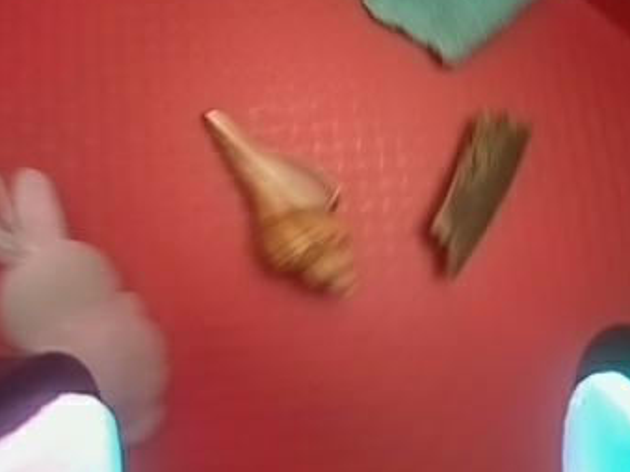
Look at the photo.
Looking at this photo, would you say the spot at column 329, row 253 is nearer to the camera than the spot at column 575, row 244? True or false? true
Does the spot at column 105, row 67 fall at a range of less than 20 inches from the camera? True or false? true
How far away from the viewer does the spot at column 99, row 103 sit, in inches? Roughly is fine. 9
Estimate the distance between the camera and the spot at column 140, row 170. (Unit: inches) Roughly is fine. 9
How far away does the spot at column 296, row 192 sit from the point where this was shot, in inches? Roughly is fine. 9
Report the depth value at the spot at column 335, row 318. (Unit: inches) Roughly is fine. 9
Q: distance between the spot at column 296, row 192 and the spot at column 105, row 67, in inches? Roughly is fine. 4
